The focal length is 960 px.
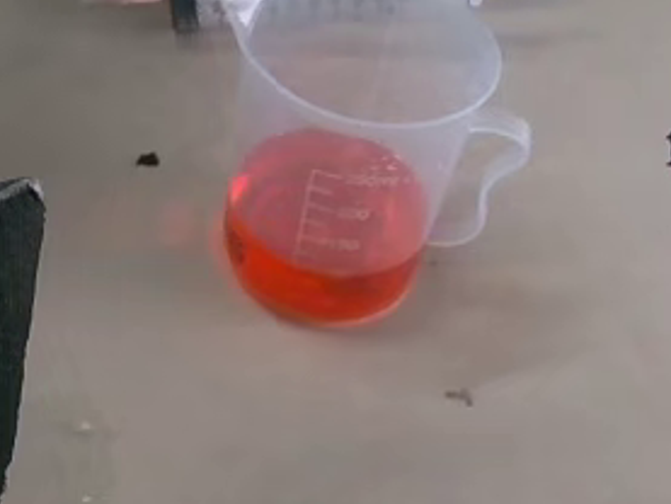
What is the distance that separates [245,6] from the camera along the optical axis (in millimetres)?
271

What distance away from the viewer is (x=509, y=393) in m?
0.290

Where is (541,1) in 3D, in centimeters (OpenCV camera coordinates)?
(9.2, -11.3, 43.1)

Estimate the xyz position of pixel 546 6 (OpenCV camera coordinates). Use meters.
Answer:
(0.094, -0.111, 0.428)

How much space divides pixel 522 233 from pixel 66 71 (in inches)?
6.87

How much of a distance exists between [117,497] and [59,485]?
0.015 meters

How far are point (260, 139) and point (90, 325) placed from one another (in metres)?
0.075

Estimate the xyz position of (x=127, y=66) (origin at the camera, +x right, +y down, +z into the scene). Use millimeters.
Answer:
(-79, -70, 355)

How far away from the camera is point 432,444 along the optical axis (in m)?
0.274

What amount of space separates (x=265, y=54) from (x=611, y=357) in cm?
13.9

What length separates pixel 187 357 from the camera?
0.279 m

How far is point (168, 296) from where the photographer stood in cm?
29.2

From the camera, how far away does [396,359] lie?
29.1 centimetres

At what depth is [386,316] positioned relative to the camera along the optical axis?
0.300 metres

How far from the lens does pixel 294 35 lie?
0.933ft

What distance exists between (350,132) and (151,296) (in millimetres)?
88

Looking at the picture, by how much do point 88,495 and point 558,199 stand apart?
18.8 centimetres

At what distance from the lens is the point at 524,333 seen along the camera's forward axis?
304 millimetres
